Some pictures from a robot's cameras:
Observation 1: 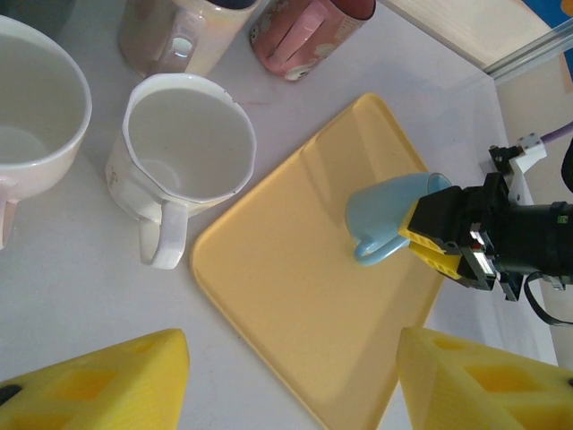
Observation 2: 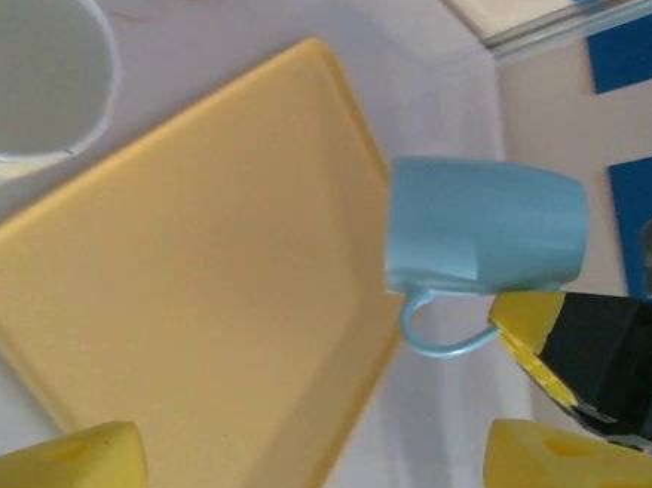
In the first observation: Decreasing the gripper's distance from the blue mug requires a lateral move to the right.
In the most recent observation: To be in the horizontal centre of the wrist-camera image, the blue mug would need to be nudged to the left.
